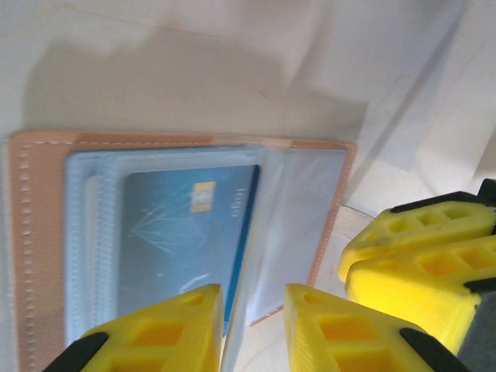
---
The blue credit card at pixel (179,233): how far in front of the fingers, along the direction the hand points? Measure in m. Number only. 0.024
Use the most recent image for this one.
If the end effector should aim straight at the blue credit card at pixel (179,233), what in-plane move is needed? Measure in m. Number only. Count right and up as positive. (-0.027, 0.008)
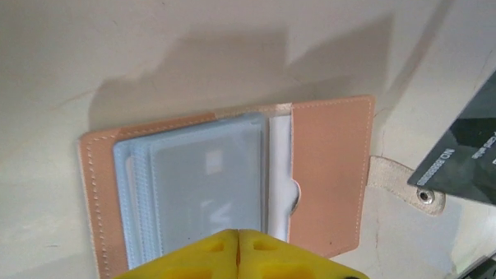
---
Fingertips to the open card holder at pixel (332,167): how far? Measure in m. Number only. 0.109
